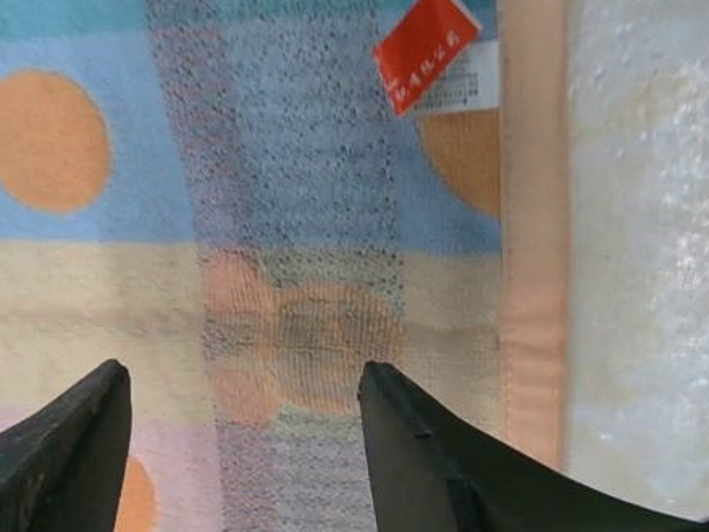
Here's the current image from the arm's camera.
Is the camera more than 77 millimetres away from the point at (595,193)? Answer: yes
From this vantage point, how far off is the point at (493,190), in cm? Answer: roughly 18.0 centimetres
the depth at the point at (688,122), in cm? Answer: roughly 16.7 centimetres
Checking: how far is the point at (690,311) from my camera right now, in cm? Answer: roughly 17.8 centimetres
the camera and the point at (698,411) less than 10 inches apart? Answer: yes
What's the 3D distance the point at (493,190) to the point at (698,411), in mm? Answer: roughly 75 millimetres
